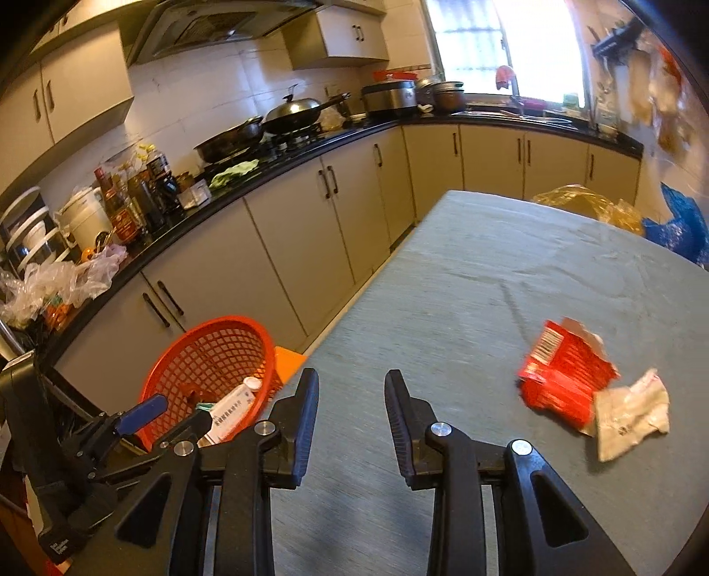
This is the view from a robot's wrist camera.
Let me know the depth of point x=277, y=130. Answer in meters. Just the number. 1.092
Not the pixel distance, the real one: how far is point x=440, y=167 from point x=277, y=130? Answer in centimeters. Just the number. 95.4
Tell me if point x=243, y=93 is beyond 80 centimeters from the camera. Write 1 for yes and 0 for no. 1
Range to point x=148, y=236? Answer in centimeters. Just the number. 62.4
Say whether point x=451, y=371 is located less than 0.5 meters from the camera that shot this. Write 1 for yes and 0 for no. 1
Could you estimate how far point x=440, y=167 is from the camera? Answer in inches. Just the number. 55.8
